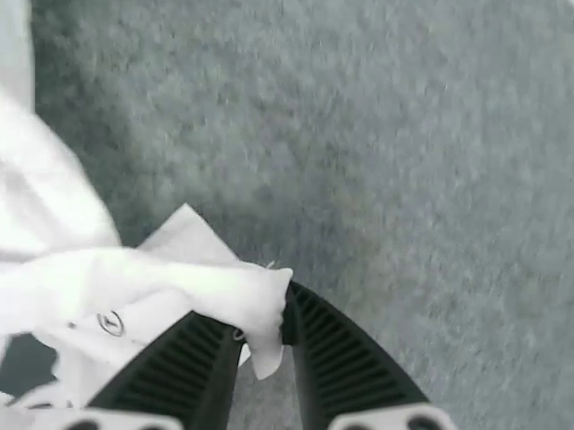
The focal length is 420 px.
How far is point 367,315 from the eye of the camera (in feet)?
0.920

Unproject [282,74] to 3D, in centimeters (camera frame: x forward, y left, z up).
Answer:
(25.0, 0.3, 8.4)

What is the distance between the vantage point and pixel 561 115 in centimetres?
37.7

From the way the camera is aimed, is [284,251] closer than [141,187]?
No

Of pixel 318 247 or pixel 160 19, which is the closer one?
pixel 160 19

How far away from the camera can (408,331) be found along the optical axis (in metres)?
0.295

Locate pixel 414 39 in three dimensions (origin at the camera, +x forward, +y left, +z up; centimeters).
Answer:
(29.7, -9.1, 12.5)

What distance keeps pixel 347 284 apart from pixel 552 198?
9.04 inches

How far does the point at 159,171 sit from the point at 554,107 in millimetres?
352

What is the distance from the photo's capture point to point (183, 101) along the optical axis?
22.4 cm

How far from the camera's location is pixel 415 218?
0.980 feet

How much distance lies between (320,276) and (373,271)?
0.042 m

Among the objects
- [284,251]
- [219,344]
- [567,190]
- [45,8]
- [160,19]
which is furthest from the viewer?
[567,190]

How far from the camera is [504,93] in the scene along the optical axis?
341 mm

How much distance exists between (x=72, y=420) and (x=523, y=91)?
1.289 feet

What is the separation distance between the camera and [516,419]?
34.9cm

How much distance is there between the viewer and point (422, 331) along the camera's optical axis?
301 mm

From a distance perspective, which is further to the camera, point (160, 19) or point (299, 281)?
point (299, 281)

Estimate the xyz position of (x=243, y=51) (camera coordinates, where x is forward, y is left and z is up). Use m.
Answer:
(0.239, 0.025, 0.093)

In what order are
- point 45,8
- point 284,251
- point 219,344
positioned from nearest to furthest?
point 219,344
point 45,8
point 284,251

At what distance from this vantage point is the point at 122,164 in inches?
8.31

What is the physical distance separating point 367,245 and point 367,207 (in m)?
0.026

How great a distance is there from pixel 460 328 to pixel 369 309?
0.290ft
